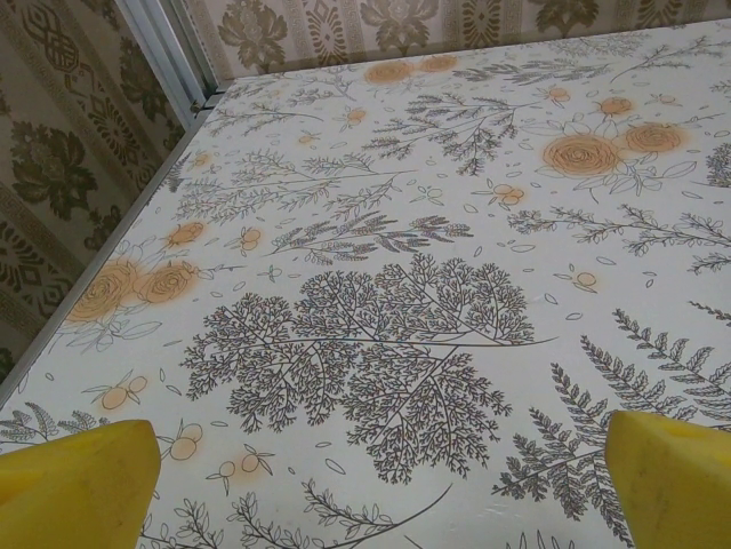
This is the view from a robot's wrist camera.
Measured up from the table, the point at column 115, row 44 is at 0.052 m.
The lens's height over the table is 0.162 m.
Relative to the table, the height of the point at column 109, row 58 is 0.047 m.
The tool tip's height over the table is 0.070 m.
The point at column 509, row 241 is 0.000 m above the table.
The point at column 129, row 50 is 0.042 m above the table.
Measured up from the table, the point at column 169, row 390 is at 0.000 m.
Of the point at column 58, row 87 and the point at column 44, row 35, the point at column 44, row 35 is higher.
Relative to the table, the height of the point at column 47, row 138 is 0.035 m.
